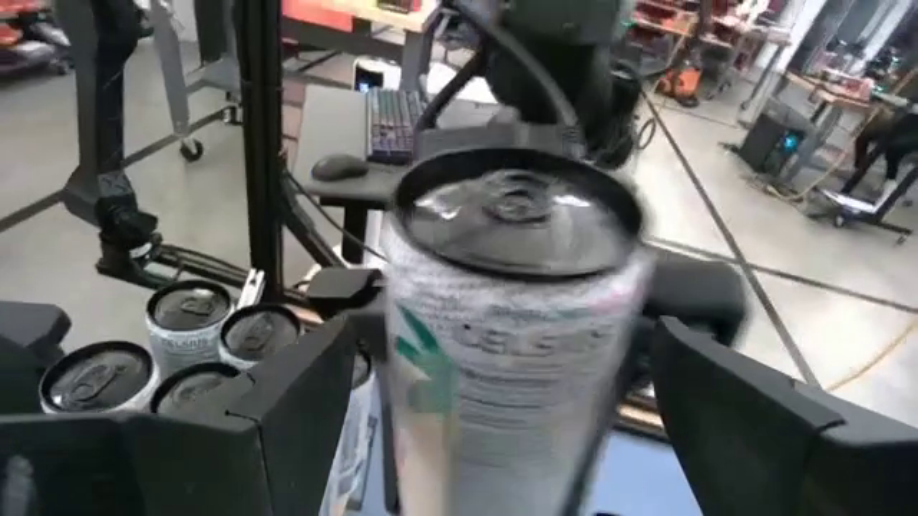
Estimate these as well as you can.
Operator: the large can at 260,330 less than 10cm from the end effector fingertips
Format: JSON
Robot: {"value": false}
